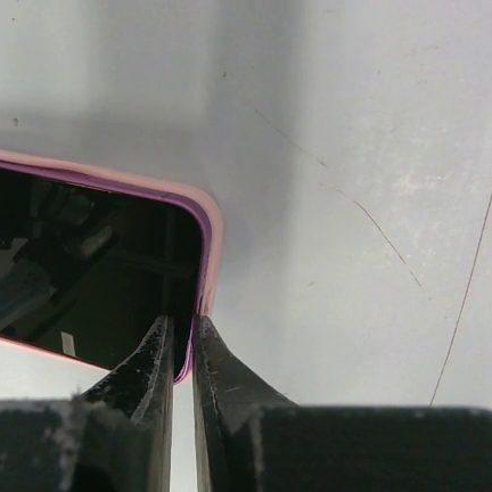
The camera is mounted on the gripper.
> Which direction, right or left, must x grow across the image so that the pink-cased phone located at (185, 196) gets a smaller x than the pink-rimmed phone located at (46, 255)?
left
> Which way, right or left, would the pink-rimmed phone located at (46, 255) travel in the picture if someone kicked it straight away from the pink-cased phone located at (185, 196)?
left
